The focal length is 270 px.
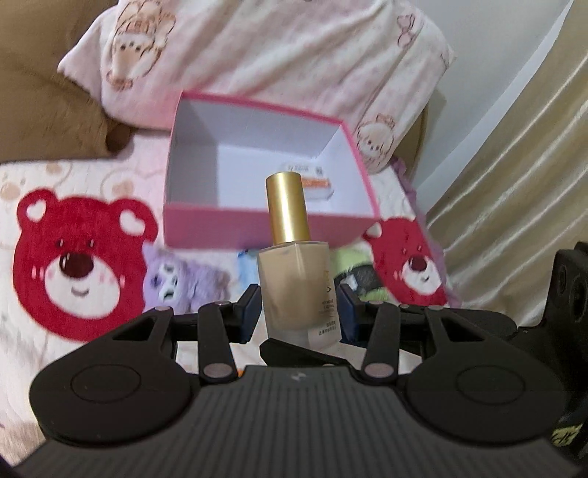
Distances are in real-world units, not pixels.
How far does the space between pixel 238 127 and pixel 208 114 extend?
5.9 cm

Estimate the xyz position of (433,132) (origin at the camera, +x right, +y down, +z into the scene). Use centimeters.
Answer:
(49.4, -37.2, 88.4)

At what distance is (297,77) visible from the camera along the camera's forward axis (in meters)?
0.416

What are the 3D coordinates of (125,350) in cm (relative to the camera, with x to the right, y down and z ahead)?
(-4.9, 3.3, 6.2)

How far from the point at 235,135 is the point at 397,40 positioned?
0.355 m

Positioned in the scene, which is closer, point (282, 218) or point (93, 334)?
point (282, 218)

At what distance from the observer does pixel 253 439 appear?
41mm

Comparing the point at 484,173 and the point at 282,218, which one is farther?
the point at 484,173

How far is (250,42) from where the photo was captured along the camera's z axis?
0.345m

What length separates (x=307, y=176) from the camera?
470 mm

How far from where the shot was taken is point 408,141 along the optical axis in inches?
31.01

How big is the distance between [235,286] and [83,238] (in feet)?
0.760

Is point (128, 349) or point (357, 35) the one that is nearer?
point (128, 349)

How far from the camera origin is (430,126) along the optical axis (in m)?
0.854

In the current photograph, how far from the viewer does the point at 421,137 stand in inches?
31.14

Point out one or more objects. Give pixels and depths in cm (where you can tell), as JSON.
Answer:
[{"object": "open pink box", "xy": [265, 225]}, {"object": "curtain", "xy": [514, 184], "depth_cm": 64.9}, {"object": "beige foundation bottle", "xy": [298, 291], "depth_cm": 13.7}, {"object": "bear-print bedspread", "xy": [77, 257], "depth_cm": 28.0}, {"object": "pink pillow", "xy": [264, 55], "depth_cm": 36.9}]

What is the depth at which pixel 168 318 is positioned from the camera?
85 mm

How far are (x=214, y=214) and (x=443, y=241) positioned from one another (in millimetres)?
842
